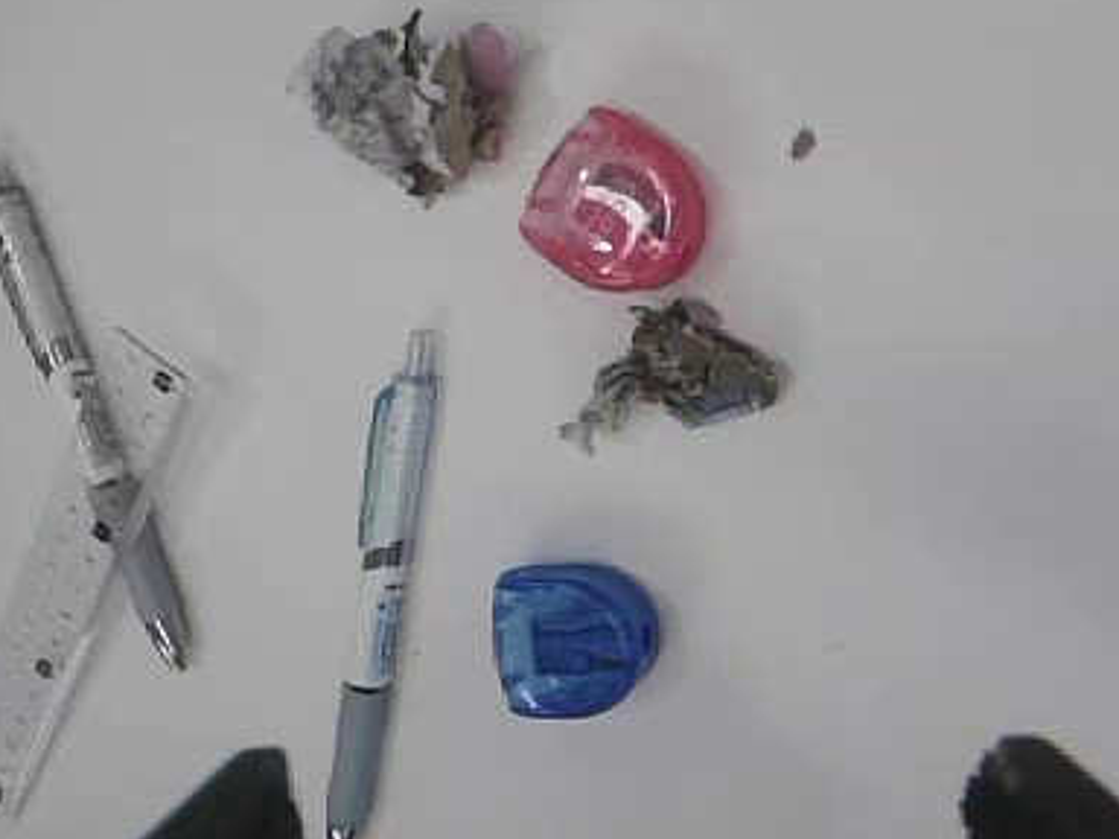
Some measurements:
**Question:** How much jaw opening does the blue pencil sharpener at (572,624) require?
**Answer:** Approximately 41 mm.

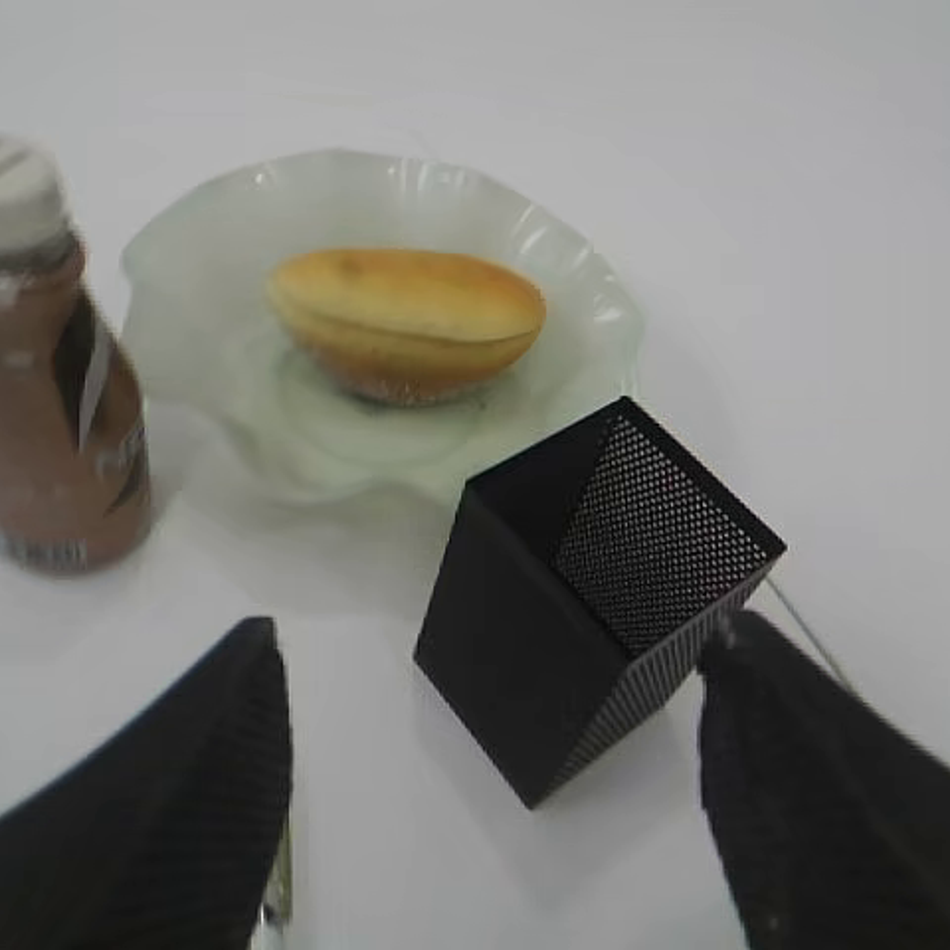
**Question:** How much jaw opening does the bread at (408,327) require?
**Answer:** Approximately 67 mm.

